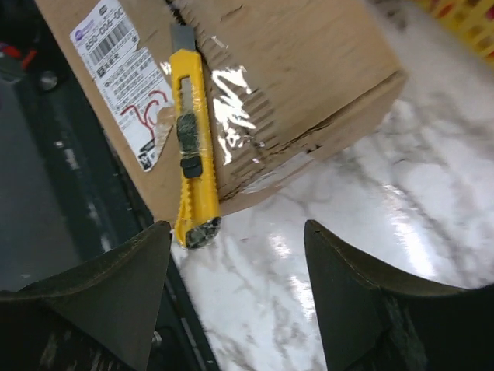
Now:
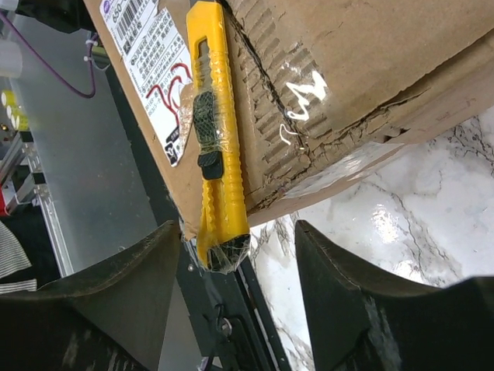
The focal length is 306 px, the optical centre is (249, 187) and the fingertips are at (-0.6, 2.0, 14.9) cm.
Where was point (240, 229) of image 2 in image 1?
[214, 213]
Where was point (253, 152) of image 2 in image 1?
[222, 158]
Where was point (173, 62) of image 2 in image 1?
[151, 89]
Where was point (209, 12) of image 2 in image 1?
[191, 58]
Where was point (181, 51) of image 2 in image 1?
[159, 82]
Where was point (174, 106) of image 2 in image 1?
[150, 123]
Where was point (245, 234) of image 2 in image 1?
[217, 216]
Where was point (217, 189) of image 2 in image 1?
[193, 186]
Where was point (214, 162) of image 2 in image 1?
[196, 164]
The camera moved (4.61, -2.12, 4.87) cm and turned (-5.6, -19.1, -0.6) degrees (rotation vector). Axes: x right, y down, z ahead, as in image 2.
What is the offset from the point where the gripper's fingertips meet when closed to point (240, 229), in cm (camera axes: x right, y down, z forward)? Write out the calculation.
Match in image 1: (214, 213)
Lens distortion: small
Corrected for the turn = (214, 213) rotated by (5.6, 19.1, 0.6) degrees = (317, 183)
Disparity in x = 317 - 240 = 77 px
Pixels from centre = 317 - 249 = 68 px
Depth = (focal length × move right - pixels from centre × move ahead) / disparity = (306 × 4.61 - 68 × 4.87) / 77 = (1410.66 - 331.16) / 77 = 1079.5 / 77 = 14.0 cm
Right of the camera = (x - centre x) × depth / focal length = (240 - 249) × 14.0 / 306 = -0.4 cm
Down from the camera = (y - centre y) × depth / focal length = (229 - 187) × 14.0 / 306 = 1.9 cm
From the fingertips = (right, down, depth) - fingertips = (-0.4, 1.9, 14.0) - (-0.6, 2.0, 14.9) = (0.2, -0.1, -0.9) cm
Would closing now pinch that exact spot? yes
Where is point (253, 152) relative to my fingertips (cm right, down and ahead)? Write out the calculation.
Match in image 1: (222, 158)
Lens distortion: small
Corrected for the turn = (222, 158) rotated by (5.6, 19.1, 0.6) degrees = (327, 126)
Disparity in x = 327 - 253 = 74 px
Pixels from centre = 327 - 249 = 78 px
Depth = (focal length × move right - pixels from centre × move ahead) / disparity = (306 × 4.61 - 78 × 4.87) / 74 = (1410.66 - 379.86) / 74 = 1030.8 / 74 = 13.9 cm
Right of the camera = (x - centre x) × depth / focal length = (253 - 249) × 13.9 / 306 = 0.2 cm
Down from the camera = (y - centre y) × depth / focal length = (152 - 187) × 13.9 / 306 = -1.6 cm
From the fingertips = (right, down, depth) - fingertips = (0.2, -1.6, 13.9) - (-0.6, 2.0, 14.9) = (0.8, -3.6, -1.0) cm
Would closing now pinch that exact spot? no
